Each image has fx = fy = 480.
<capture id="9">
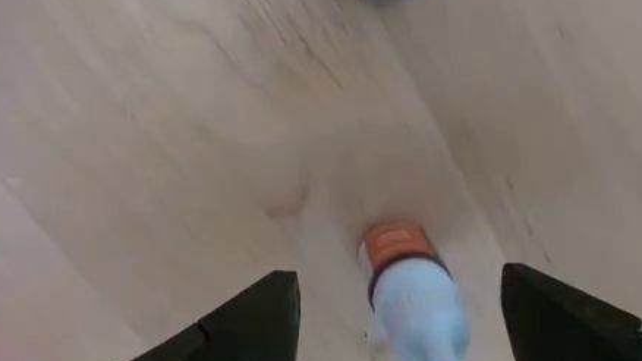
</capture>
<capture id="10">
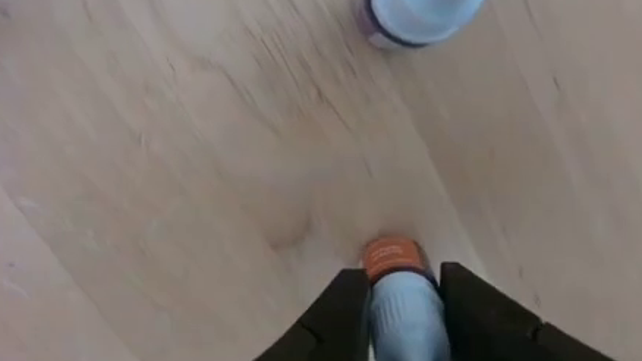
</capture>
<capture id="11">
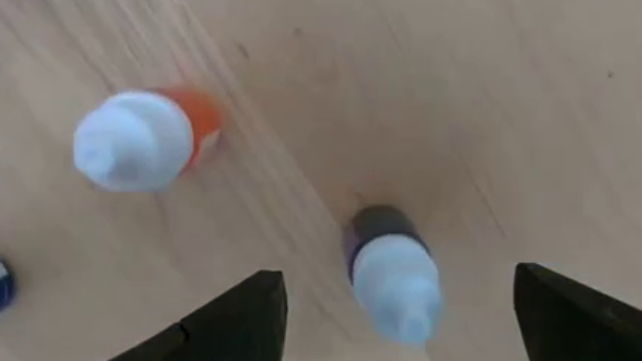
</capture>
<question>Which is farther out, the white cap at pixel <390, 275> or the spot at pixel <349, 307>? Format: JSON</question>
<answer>{"answer": "spot at pixel <349, 307>"}</answer>
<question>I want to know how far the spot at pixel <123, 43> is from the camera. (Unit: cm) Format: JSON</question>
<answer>{"answer_cm": 11.9}</answer>
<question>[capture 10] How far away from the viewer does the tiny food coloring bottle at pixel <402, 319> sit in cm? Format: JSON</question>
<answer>{"answer_cm": 8.9}</answer>
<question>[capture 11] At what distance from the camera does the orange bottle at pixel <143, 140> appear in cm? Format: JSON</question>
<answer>{"answer_cm": 8.1}</answer>
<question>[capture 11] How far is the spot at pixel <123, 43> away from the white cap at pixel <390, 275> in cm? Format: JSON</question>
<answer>{"answer_cm": 8.5}</answer>
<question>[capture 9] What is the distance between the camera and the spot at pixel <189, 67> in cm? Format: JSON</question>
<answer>{"answer_cm": 11.1}</answer>
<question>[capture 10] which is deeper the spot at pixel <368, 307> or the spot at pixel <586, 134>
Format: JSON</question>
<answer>{"answer": "spot at pixel <586, 134>"}</answer>
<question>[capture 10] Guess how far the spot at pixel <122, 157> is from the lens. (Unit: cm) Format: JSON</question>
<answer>{"answer_cm": 11.8}</answer>
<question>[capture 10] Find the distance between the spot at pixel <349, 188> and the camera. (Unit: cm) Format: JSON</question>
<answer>{"answer_cm": 12.2}</answer>
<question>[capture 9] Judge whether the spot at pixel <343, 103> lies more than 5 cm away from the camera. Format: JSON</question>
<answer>{"answer": true}</answer>
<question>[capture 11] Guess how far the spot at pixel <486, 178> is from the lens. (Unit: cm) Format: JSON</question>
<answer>{"answer_cm": 12.6}</answer>
